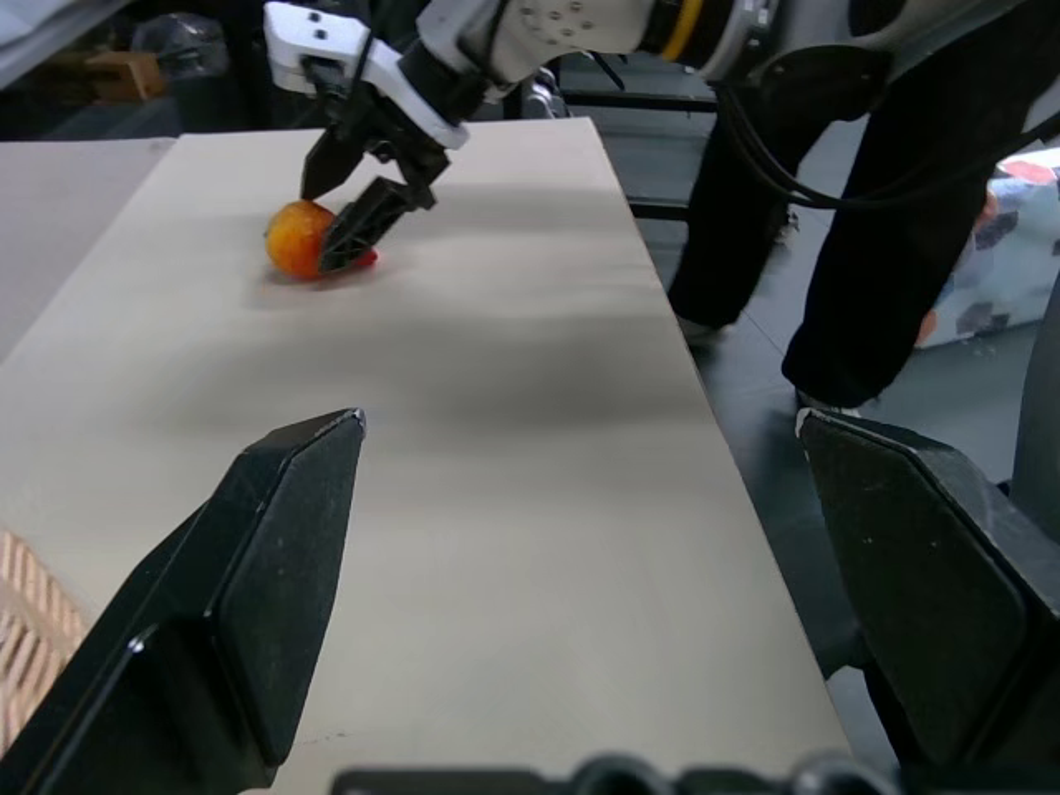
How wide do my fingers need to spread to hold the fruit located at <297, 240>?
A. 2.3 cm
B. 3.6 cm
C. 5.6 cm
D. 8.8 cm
B.
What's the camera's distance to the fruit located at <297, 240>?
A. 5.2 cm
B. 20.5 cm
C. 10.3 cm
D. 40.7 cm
D.
